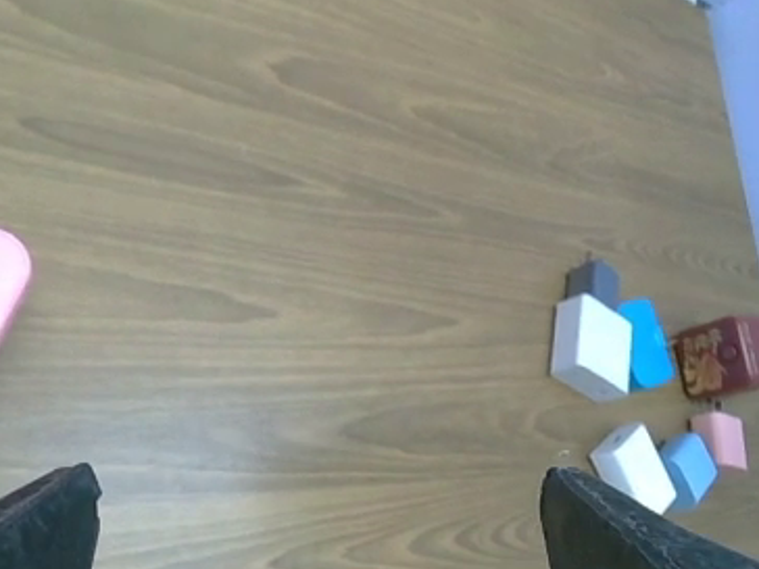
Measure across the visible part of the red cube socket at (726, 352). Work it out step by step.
True size ≈ 5.8 cm
Opposite edges: (718, 319), (736, 392)
Size in pixels = √((736 - 718)² + (392 - 319)²) = 75 px
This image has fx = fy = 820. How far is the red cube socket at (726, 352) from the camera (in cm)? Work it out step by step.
Distance from the camera = focal length · true size / size in pixels = 820 · 5.8 / 75 = 63.4 cm
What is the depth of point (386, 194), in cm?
50.3
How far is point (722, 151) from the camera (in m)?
0.795
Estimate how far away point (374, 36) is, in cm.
52.8
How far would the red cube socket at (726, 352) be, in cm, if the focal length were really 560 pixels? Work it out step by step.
Distance from the camera = focal length · true size / size in pixels = 560 · 5.8 / 75 = 43.3 cm
